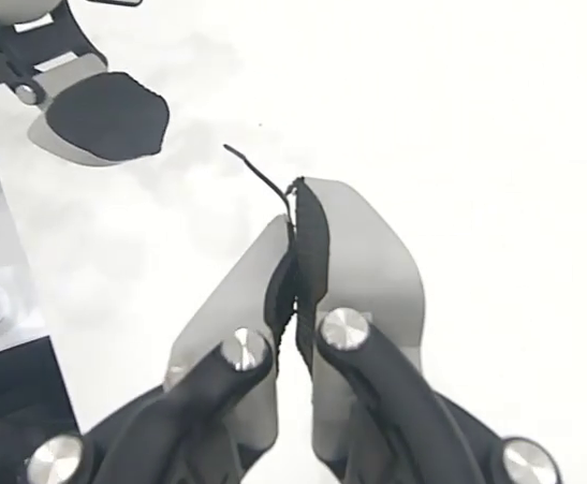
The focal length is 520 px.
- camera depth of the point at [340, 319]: 3.5 in.
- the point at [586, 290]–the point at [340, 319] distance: 11.5 in.
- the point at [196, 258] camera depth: 13.2 in.
